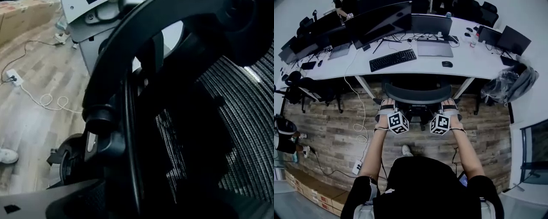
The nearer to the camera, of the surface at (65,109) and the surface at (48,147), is the surface at (48,147).
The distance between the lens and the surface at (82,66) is 69.9 inches.
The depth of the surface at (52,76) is 46.8 inches.
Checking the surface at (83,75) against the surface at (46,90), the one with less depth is the surface at (46,90).
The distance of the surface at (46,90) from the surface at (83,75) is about 28.3 inches.
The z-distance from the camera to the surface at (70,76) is 56.2 inches.
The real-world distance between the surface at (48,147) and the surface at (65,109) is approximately 18.9 inches.
